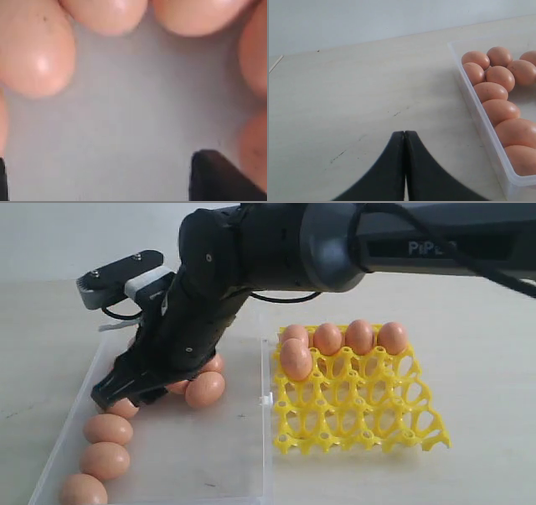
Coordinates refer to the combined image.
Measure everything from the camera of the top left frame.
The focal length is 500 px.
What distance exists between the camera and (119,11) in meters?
0.199

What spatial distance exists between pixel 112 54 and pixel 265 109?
0.074 metres

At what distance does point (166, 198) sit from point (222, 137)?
0.037 metres

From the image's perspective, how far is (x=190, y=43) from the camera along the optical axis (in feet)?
0.784

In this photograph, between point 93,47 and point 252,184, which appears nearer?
point 252,184

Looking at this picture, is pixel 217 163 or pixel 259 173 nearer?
pixel 217 163

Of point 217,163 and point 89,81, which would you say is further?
point 89,81

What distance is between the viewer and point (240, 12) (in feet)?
0.649

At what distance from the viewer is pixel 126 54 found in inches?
9.43

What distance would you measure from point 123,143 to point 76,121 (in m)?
0.024

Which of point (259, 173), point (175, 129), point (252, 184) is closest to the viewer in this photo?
point (252, 184)

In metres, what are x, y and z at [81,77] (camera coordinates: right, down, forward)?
(-0.025, -0.011, 0.239)

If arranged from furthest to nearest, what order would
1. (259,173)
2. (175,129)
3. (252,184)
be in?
(175,129) > (259,173) > (252,184)

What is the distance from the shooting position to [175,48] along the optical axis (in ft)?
0.784

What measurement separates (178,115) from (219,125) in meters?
0.019

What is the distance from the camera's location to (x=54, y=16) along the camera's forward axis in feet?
0.645

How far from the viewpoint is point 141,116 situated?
237 mm

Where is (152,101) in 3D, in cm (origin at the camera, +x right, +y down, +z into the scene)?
(0.9, 0.1, 23.7)

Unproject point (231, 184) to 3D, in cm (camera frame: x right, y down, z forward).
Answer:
(1.9, 1.6, 10.2)

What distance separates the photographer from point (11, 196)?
235 mm

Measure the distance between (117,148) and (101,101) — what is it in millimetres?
23

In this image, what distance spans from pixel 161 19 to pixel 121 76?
4.3cm

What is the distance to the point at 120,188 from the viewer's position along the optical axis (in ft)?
0.768
